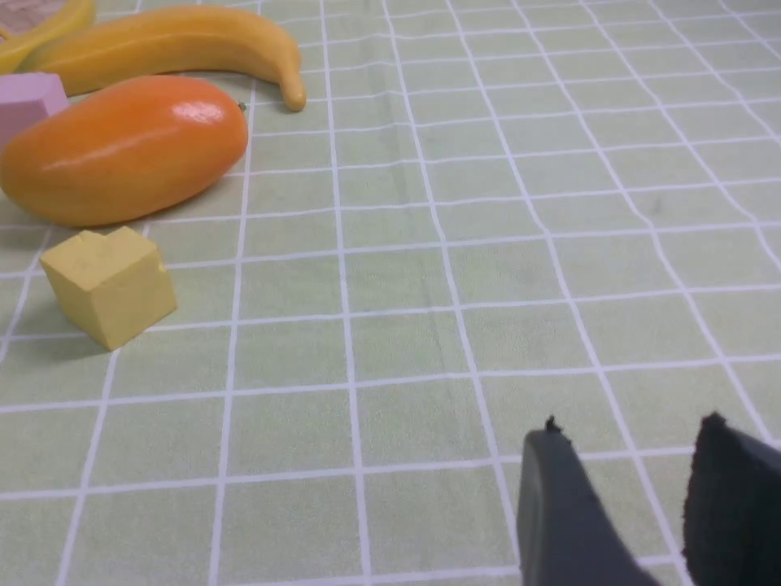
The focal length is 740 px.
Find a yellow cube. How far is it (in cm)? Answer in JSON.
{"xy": [108, 275], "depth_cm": 29.2}
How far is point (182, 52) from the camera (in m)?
0.480
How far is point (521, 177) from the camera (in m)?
0.388
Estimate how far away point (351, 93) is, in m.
0.465
